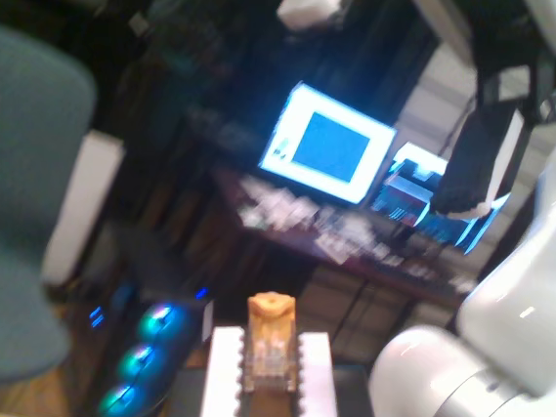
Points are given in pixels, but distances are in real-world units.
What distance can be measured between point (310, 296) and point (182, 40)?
1.20 m

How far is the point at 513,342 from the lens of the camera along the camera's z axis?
53.3cm

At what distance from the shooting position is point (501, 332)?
54.1 centimetres

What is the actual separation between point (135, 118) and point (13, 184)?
49.87 inches

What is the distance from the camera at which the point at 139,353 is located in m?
1.61

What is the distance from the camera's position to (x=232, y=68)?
259.1 cm

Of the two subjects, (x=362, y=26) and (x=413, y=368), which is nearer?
(x=413, y=368)

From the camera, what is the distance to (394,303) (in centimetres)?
269.7

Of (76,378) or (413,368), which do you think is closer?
(413,368)

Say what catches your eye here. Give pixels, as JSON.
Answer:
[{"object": "cable", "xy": [271, 350]}]

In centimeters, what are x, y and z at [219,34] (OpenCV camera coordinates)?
(-24.7, -73.3, 253.2)

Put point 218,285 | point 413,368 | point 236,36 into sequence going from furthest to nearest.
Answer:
point 236,36, point 218,285, point 413,368

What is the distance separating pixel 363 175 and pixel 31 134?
1373 millimetres

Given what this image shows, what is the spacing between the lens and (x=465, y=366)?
0.53 metres

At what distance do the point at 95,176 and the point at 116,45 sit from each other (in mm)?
714

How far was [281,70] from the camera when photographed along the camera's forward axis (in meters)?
2.67

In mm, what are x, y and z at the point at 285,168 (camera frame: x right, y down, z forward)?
(30, -151, 2244)

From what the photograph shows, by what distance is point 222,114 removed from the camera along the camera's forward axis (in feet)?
8.62
